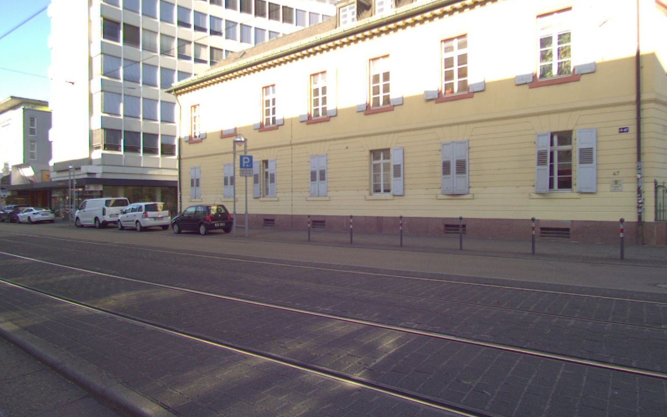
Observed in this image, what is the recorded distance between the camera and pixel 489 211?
15.9m

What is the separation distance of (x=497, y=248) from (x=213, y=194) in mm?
18208

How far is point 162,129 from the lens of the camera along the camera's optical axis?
4076cm

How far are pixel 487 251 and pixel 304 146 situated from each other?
11.5m

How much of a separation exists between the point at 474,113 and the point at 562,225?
5004 mm

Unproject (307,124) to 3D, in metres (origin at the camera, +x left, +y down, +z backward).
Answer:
(1.32, -4.10, -21.23)

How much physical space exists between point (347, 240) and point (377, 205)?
2.92 m

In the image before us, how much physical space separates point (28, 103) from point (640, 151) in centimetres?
6371

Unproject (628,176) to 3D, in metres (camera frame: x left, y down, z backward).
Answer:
(-9.08, -0.96, -13.29)

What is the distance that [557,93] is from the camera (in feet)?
47.2

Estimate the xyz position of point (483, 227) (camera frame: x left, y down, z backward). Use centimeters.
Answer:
(-560, 67, -1601)

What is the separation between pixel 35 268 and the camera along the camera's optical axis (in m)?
9.58

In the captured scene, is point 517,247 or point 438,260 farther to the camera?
point 517,247

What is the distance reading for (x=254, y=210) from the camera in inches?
941

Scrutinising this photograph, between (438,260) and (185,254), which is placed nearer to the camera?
(438,260)

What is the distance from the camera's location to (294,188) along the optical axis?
21.9 meters

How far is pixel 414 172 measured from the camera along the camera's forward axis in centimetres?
1774

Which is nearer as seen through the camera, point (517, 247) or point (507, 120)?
point (517, 247)

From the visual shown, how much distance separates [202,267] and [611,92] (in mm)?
13277

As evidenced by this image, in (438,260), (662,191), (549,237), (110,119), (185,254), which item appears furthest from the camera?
(110,119)

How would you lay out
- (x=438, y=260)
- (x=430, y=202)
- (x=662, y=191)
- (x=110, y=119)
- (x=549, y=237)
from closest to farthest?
1. (x=438, y=260)
2. (x=662, y=191)
3. (x=549, y=237)
4. (x=430, y=202)
5. (x=110, y=119)

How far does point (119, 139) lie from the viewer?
37931mm

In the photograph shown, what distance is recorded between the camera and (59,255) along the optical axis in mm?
11938
